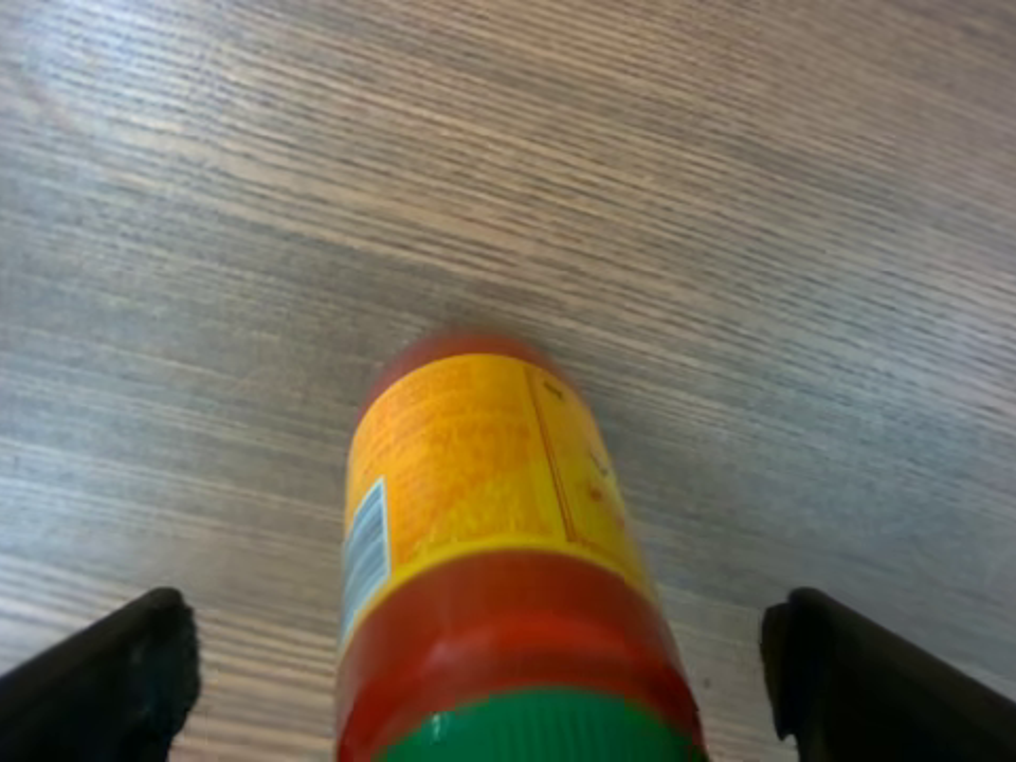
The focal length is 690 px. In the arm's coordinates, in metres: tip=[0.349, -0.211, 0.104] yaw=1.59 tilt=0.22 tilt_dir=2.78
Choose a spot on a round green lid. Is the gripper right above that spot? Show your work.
Round green lid: at (547, 722)
Where the gripper would land: (455, 399)
Offset right in the picture ≈ 0.004 m
Offset up in the picture ≈ 0.008 m (measured parallel to the ground, though from here the point appears below the landing spot)
Picture right, in the arm's axes = (cos(yaw), sin(yaw)) = (cos(1.59), sin(1.59)) = (-0.019, 1.000)
Picture up, in the arm's axes = (-sin(yaw), cos(yaw)) = (-1.000, -0.019)
Move = offset right · picture right + offset up · picture up = 0.004 · (-0.019, 1.000) + 0.008 · (-1.000, -0.019) = (-0.008, 0.004) m
Target = tip + move = (0.349, -0.211) + (-0.008, 0.004) = (0.341, -0.207) m
Length of the move = √((-0.008)² + 0.004²) = 0.009 m
Lined up (within 0.02 m)? 0.009 < 0.02, so yes
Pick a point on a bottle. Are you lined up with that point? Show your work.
Bottle: at (511, 663)
Where the gripper would land: (455, 399)
Offset right in the picture ≈ 0.001 m
Offset up in the picture ≈ 0.010 m (measured parallel to the ground, though from here the point appears below the landing spot)
Picture right, in the arm's axes = (cos(yaw), sin(yaw)) = (cos(1.59), sin(1.59)) = (-0.019, 1.000)
Picture up, in the arm's axes = (-sin(yaw), cos(yaw)) = (-1.000, -0.019)
Move = offset right · picture right + offset up · picture up = 0.001 · (-0.019, 1.000) + 0.010 · (-1.000, -0.019) = (-0.010, 0.001) m
Target = tip + move = (0.349, -0.211) + (-0.010, 0.001) = (0.339, -0.210) m
Length of the move = √((-0.010)² + 0.001²) = 0.010 m
Lined up (within 0.02 m)? 0.010 < 0.02, so yes
